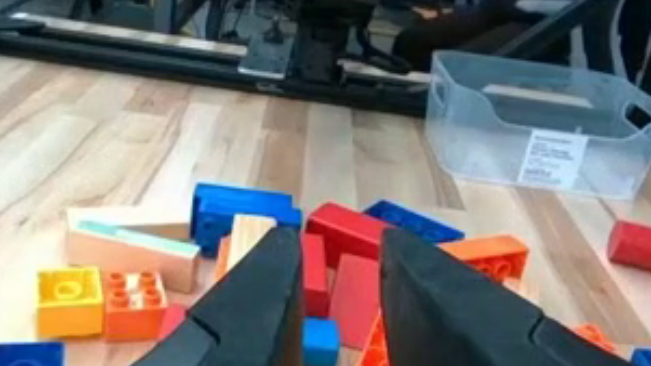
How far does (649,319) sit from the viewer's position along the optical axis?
15.44 inches

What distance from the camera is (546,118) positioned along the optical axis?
63.8 cm

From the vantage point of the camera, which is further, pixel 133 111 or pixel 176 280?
pixel 133 111

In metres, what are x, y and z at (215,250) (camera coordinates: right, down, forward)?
(-0.057, 0.034, 0.360)

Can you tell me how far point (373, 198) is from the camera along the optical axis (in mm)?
455

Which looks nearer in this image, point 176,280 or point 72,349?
point 72,349

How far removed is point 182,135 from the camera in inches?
19.28

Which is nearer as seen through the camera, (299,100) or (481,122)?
(481,122)

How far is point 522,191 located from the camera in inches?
19.85

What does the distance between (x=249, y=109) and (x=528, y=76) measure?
0.263 meters

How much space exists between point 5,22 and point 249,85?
0.250m

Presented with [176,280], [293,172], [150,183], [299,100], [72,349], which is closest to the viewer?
[72,349]

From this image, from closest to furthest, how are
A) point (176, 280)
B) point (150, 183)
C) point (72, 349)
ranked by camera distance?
1. point (72, 349)
2. point (176, 280)
3. point (150, 183)

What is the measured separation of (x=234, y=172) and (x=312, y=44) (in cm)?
20.0

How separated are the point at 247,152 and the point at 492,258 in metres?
0.191

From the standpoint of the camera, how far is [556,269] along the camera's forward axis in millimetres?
419

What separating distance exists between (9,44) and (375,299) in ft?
1.372

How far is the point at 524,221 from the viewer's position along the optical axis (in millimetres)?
464

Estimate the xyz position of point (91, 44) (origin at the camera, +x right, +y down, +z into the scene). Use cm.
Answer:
(-21.7, -12.8, 62.9)

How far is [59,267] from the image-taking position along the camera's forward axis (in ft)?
1.121

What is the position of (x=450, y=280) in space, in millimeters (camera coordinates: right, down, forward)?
(15, 12, 87)

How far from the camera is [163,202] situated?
408 mm
